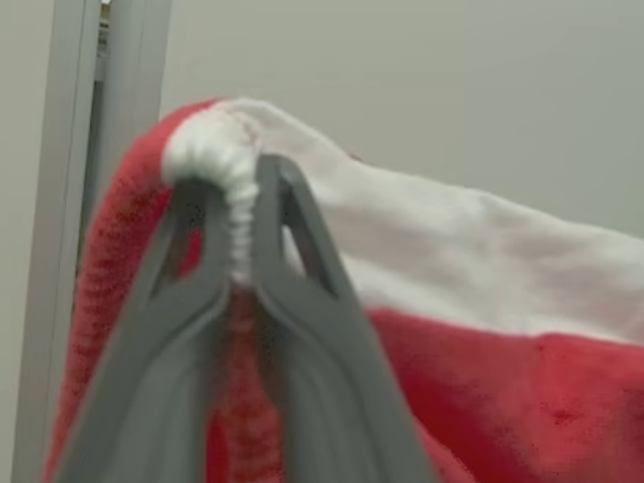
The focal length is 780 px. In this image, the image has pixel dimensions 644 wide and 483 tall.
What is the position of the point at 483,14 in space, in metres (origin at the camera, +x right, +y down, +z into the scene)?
(0.137, -0.192, 0.645)

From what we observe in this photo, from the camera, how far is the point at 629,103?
0.776 metres

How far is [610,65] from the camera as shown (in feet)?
2.461

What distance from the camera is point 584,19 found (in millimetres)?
716

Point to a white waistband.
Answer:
(594,284)

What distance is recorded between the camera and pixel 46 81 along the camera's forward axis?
1.477 ft

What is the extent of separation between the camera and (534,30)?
0.681m

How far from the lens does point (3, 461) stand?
1.609ft

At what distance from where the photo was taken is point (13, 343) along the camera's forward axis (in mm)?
476

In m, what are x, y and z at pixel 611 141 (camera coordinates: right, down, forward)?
(0.284, -0.100, 0.774)

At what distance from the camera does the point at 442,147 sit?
2.141 feet
